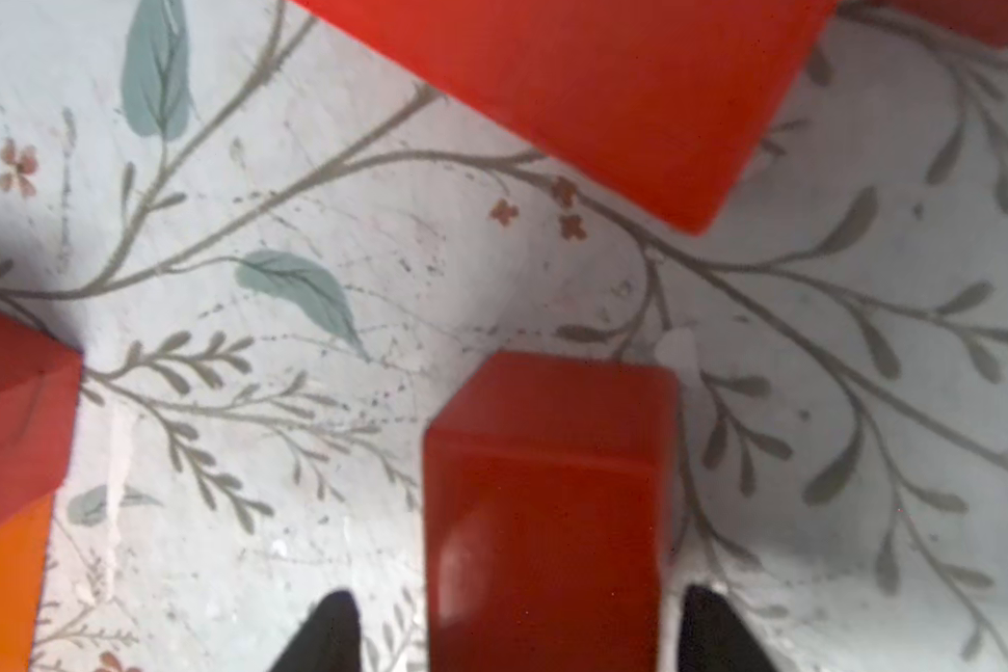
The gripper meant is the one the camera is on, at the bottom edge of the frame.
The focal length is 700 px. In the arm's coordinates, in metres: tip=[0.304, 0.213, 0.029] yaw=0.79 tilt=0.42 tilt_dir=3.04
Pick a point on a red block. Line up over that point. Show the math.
Red block: at (548, 594)
Where the gripper would land: (535, 632)
Gap right in the image ≈ 0.005 m
Gap up in the image ≈ 0.013 m
Image right, in the arm's axes = (cos(yaw), sin(yaw)) = (cos(0.79), sin(0.79)) = (0.704, 0.710)
Image up, in the arm's axes = (-sin(yaw), cos(yaw)) = (-0.710, 0.704)
Move = gap right × image right + gap up × image up = 0.005 × (0.704, 0.710) + 0.013 × (-0.710, 0.704) = (-0.006, 0.013) m
Goal = tip + move = (0.304, 0.213) + (-0.006, 0.013) = (0.298, 0.226) m
Length of the move = √((-0.006)² + 0.013²) = 0.014 m
Lined up before the move (within 0.02 m)? 0.014 < 0.02, so yes
